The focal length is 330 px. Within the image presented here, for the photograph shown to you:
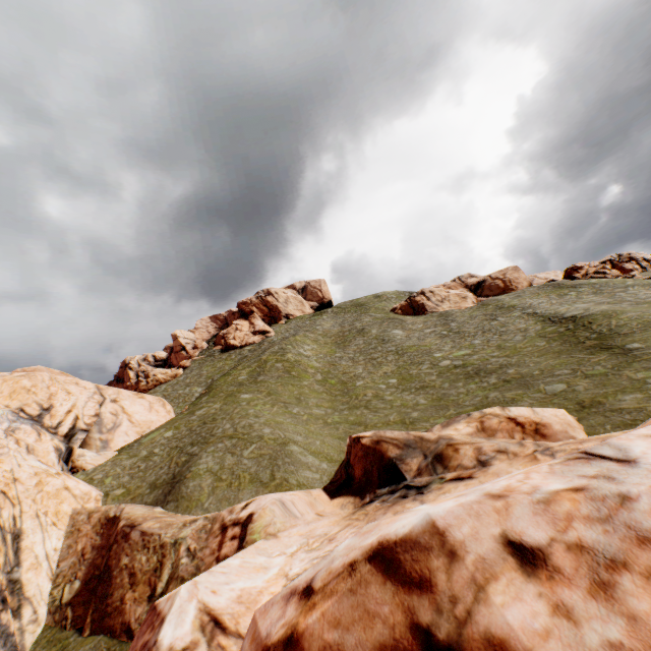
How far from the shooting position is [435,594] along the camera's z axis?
9.85 feet

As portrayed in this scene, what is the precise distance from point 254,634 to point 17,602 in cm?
1520

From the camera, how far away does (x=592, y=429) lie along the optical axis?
15.1 meters

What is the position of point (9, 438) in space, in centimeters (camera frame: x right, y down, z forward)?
(-1760, 632, 1814)

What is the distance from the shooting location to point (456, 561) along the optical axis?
3.10 metres

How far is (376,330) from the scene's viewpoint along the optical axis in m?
55.3

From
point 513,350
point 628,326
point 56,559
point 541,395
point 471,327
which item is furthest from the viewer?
point 471,327

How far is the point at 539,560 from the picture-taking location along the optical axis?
304cm

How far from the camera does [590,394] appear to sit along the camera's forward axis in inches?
711

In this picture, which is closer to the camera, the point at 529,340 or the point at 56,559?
the point at 56,559

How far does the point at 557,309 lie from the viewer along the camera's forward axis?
3581cm

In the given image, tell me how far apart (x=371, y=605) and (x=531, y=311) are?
43690 millimetres

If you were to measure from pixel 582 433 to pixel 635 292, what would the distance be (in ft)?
104

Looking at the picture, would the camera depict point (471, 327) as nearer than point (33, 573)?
No

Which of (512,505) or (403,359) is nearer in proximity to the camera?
(512,505)

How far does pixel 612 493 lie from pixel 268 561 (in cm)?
834

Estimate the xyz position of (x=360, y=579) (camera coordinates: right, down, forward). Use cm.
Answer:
(35, 252, 324)

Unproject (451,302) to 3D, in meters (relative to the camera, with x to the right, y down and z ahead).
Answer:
(23.78, -4.33, 61.62)

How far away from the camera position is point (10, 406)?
68.1 feet

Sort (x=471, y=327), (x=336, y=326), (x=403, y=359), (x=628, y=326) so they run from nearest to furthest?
(x=628, y=326) → (x=403, y=359) → (x=471, y=327) → (x=336, y=326)

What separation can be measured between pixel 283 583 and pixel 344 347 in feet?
138

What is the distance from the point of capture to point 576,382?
1986cm

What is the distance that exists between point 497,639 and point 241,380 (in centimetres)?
3544
